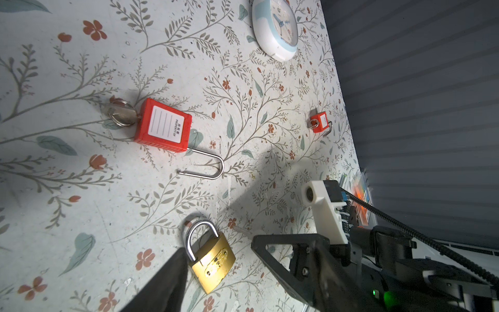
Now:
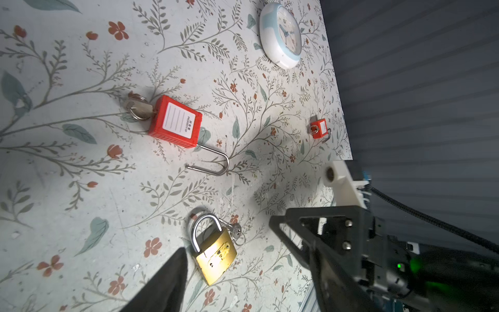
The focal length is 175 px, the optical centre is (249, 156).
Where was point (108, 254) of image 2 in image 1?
[96, 271]
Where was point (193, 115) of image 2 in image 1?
[182, 118]
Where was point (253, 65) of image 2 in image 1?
[246, 59]
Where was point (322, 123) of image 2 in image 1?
[322, 116]
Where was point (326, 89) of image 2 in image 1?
[326, 80]
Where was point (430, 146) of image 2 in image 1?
[437, 134]
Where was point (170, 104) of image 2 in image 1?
[155, 107]
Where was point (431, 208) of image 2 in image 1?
[437, 198]
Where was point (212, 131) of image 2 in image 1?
[204, 133]
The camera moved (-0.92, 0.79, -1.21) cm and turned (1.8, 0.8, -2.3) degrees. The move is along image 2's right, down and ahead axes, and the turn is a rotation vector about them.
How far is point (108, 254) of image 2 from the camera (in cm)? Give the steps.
Match in image 1: (96, 271)
Lens distortion: small, but non-square pixels can throw off triangulation
Depth by eye ≈ 15.1 cm
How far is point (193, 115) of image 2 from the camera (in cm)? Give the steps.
Match in image 1: (182, 118)
Lens distortion: small
Without the rotation = (182, 118) rotated by (-1.8, -0.8, 2.3) degrees = (181, 121)
Parallax in x = 181 - 193 = -12 px
Pixels from centre = 181 - 249 = -68 px
Depth = (focal length × move right - pixels from centre × move ahead) / parallax = (175 × (-0.92) - (-68) × (-1.21)) / (-12) = (-161 - 82.28) / (-12) = -243.28 / (-12) = 20.3 cm
